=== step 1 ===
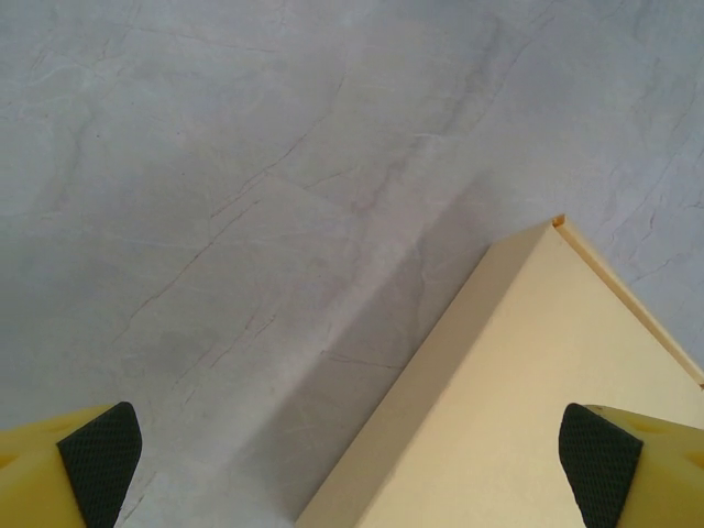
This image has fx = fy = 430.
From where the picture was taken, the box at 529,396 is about fifteen centimetres away.
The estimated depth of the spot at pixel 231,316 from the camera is sixteen centimetres.
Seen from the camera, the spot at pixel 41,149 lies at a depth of fifteen centimetres.
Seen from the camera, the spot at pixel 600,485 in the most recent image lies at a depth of eight centimetres.
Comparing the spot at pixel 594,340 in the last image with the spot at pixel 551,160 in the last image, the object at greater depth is the spot at pixel 551,160 in the last image.
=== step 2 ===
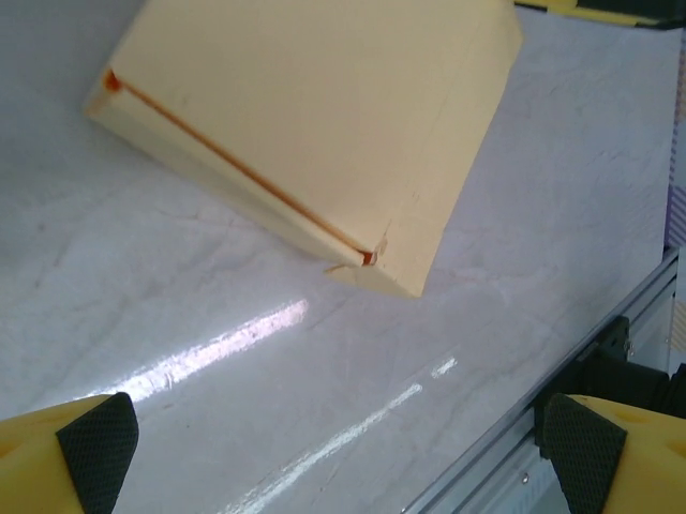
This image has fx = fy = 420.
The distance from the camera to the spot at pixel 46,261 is thirteen centimetres.
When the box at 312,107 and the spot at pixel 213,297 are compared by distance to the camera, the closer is the box at 312,107.
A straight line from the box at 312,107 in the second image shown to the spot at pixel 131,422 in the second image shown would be ten centimetres long.
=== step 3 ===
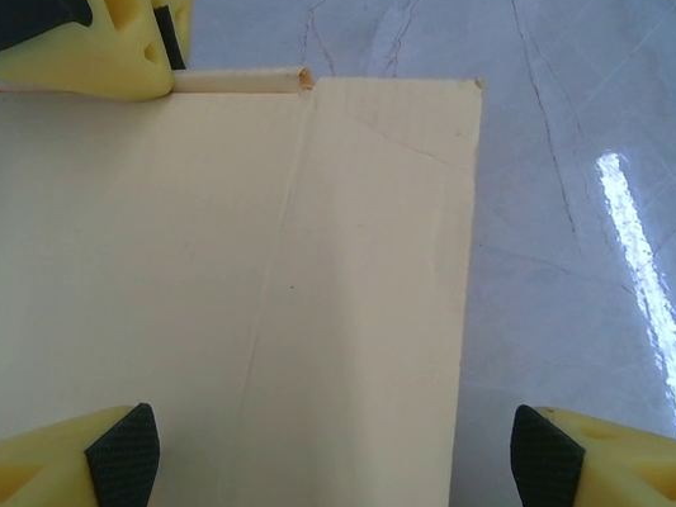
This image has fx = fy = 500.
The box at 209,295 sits eleven centimetres from the camera.
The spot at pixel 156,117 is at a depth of thirteen centimetres.
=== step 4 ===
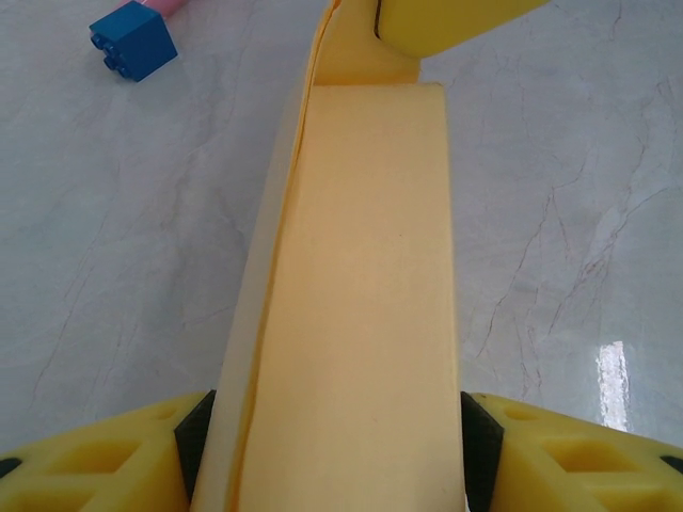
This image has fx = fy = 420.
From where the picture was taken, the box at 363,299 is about eight centimetres away.
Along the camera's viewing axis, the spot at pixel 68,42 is thirty-three centimetres out.
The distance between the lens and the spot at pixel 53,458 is six centimetres.
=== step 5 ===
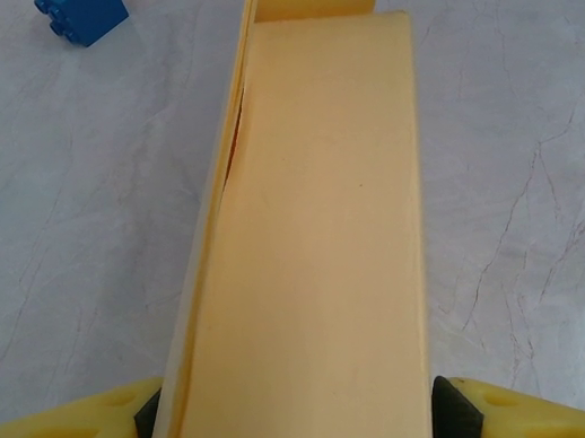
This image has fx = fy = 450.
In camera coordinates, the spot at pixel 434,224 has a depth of twenty centimetres.
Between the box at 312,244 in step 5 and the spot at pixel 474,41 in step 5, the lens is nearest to the box at 312,244 in step 5.
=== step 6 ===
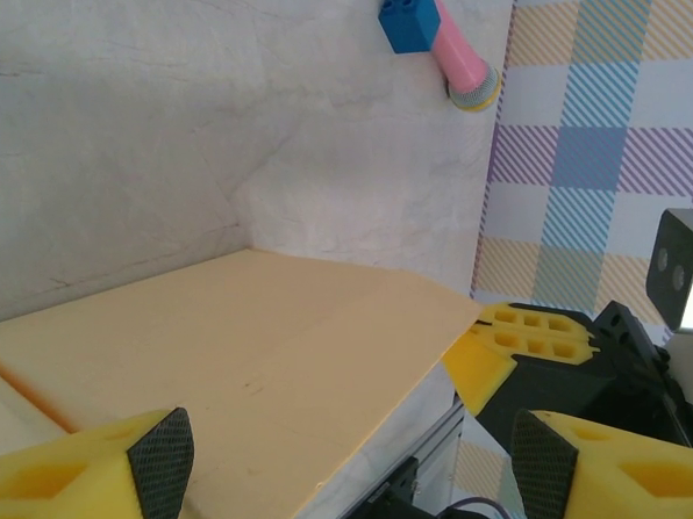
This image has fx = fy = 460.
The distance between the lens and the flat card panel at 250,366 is fifteen centimetres.
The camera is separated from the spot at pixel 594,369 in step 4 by seventeen centimetres.
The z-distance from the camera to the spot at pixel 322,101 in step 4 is eleven centimetres.
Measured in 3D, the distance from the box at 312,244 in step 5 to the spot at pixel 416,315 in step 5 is two centimetres.
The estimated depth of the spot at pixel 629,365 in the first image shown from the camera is seventeen centimetres.
